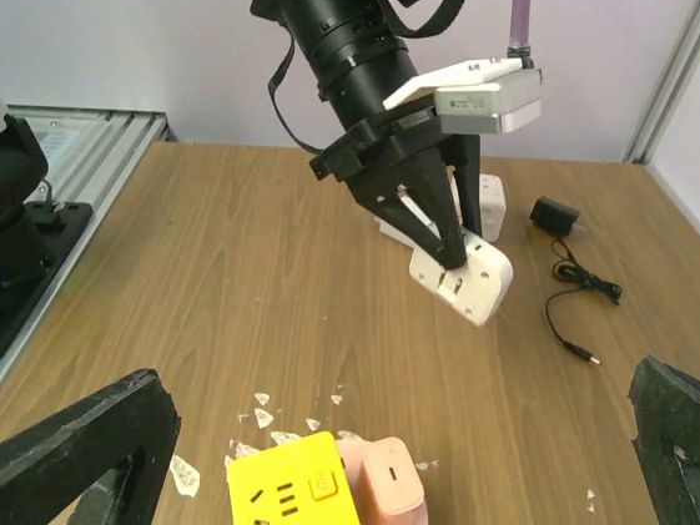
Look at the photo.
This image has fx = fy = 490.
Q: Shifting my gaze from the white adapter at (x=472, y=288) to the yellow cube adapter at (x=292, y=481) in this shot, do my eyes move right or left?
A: left
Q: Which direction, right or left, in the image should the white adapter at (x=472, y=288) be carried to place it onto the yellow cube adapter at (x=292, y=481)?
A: left
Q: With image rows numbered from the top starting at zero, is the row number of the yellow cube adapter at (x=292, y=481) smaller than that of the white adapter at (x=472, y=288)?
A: no
